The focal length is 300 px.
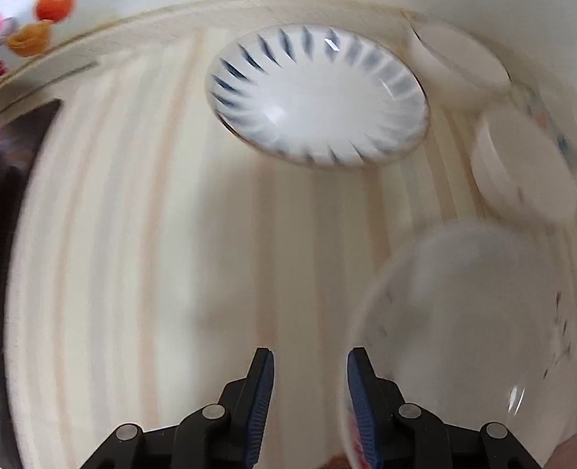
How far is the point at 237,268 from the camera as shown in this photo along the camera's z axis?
0.186 meters

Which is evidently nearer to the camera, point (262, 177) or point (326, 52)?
point (262, 177)

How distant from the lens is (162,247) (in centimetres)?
18.8

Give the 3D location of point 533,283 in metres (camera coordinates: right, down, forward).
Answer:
(0.177, 0.028, 0.156)

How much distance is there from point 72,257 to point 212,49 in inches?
9.62

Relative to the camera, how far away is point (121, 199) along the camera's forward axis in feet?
0.658

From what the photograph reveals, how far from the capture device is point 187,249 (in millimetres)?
188

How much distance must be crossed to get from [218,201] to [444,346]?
7.08 inches

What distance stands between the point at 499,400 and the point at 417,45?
0.303 meters

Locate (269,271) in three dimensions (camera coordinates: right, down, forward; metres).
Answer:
(-0.012, 0.024, 0.186)

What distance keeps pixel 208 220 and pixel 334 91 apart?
163 millimetres

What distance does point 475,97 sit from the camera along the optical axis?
0.703ft

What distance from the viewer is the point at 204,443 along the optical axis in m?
0.055

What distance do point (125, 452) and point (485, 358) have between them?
0.210 m

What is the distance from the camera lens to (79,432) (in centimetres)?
13.8

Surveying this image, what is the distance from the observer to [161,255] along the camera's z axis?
0.186m

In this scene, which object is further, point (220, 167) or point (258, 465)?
point (220, 167)

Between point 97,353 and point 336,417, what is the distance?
0.555ft

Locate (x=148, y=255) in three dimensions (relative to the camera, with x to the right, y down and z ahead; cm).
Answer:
(-9.7, 1.1, 18.6)

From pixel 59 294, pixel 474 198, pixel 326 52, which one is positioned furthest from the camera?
pixel 326 52

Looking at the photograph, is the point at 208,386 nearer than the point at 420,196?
Yes

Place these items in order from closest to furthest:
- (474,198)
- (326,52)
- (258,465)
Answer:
(258,465), (474,198), (326,52)

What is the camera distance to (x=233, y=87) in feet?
0.761
